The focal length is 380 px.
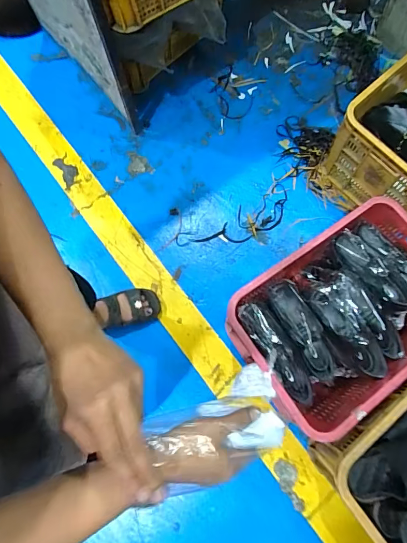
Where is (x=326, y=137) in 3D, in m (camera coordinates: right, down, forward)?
(0.444, -0.485, 1.275)

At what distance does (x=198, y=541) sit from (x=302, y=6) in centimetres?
194.1

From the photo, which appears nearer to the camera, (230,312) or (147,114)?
(230,312)

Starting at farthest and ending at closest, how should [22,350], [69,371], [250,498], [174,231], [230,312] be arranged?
[174,231] > [250,498] > [230,312] > [22,350] > [69,371]

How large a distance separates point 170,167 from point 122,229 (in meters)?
0.265

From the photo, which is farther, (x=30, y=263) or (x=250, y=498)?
(x=250, y=498)

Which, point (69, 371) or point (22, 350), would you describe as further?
point (22, 350)

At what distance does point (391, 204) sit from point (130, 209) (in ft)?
2.622

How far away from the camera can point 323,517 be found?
3.425 ft

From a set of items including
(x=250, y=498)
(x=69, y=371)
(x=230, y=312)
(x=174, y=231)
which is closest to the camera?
(x=69, y=371)

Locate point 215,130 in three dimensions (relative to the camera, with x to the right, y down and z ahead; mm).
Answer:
(45, -523, 1335)

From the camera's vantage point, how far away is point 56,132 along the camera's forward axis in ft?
4.303

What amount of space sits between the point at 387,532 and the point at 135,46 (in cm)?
137.6

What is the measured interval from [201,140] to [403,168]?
0.694 metres

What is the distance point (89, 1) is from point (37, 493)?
3.048 feet

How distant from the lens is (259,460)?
1.080 m

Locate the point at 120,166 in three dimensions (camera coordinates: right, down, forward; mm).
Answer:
(-276, -363, 1280)

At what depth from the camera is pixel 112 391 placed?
0.313 metres

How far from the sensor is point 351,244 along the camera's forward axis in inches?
36.28

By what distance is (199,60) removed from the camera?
1.359 meters

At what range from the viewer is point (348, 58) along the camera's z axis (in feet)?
4.550

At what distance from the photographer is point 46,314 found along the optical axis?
0.337 m

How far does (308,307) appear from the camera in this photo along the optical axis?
892 mm
